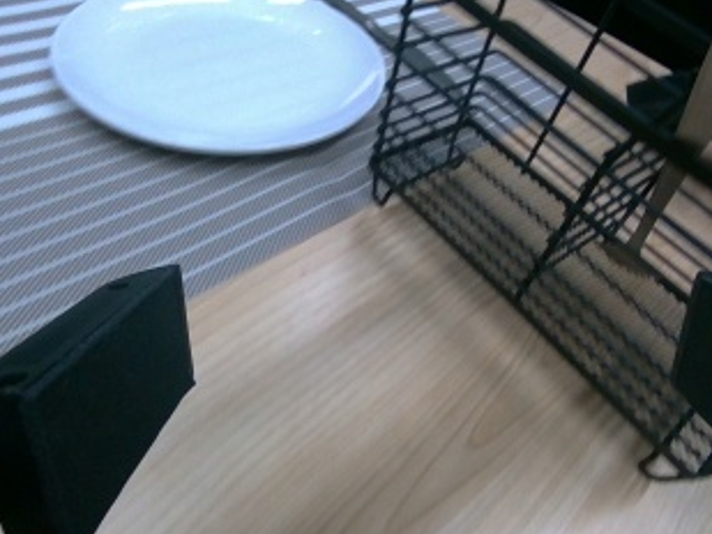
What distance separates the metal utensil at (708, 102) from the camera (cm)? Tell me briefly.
The depth of the metal utensil at (708, 102) is 12.8 cm.
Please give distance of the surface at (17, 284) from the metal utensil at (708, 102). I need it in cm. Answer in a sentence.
The actual distance between the surface at (17, 284) and the metal utensil at (708, 102) is close to 26.3 cm.
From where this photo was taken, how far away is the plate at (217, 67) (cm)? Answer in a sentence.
The range from the camera to the plate at (217, 67) is 33.5 cm.
